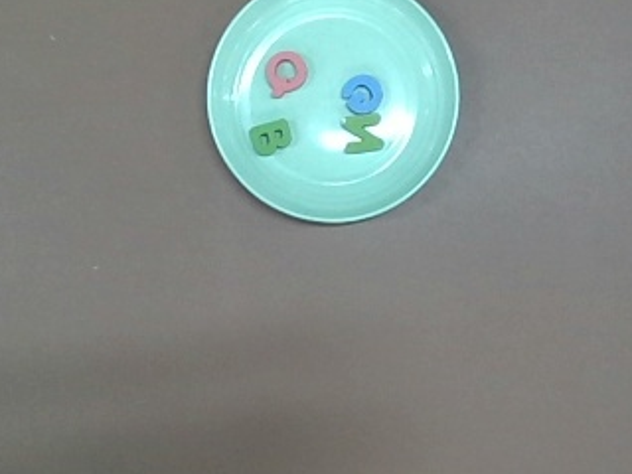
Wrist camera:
**Compute the depth of pixel (536, 212) in camera coordinates.**
24.1 inches

**Compute the depth of pixel (573, 46) in camera coordinates.**
23.9 inches

**Find the depth of pixel (22, 42).**
25.1 inches

**Guess how far pixel (46, 210) is from the lens.**
25.2 inches

